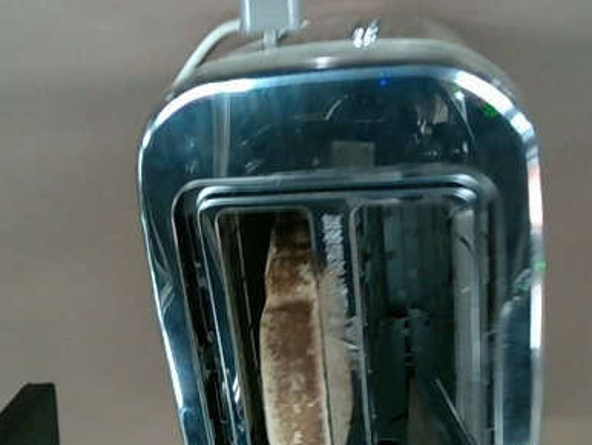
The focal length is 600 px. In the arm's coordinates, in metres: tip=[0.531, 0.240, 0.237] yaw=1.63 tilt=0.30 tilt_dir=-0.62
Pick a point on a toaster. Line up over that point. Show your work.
Toaster: at (339, 168)
Spot straight below the gripper: (278, 281)
Error right in the picture ≈ 0.022 m
Error up in the picture ≈ 0.044 m
Picture right, in the arm's axes = (cos(yaw), sin(yaw)) = (cos(1.63), sin(1.63)) = (-0.059, 0.998)
Picture up, in the arm's axes = (-sin(yaw), cos(yaw)) = (-0.998, -0.059)
Move = error right * picture right + error up * picture up = 0.022 * (-0.059, 0.998) + 0.044 * (-0.998, -0.059) = (-0.045, 0.019) m
Goal = tip + move = (0.531, 0.240) + (-0.045, 0.019) = (0.486, 0.259) m
Distance to move = sqrt((-0.045)^2 + 0.019^2) = 0.049 m
Already lined up (within 0.02 m)? 0.049 >= 0.02, so no
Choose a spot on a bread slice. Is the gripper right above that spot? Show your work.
Bread slice: at (305, 364)
Spot straight below the gripper: (278, 281)
Error right in the picture ≈ 0.014 m
Error up in the picture ≈ -0.016 m
Picture right, in the arm's axes = (cos(yaw), sin(yaw)) = (cos(1.63), sin(1.63)) = (-0.059, 0.998)
Picture up, in the arm's axes = (-sin(yaw), cos(yaw)) = (-0.998, -0.059)
Move = error right * picture right + error up * picture up = 0.014 * (-0.059, 0.998) + (-0.016) * (-0.998, -0.059) = (0.015, 0.015) m
Goal = tip + move = (0.531, 0.240) + (0.015, 0.015) = (0.546, 0.255) m
Distance to move = sqrt(0.015^2 + 0.015^2) = 0.021 m
Lined up (within 0.02 m)? 0.021 >= 0.02, so no
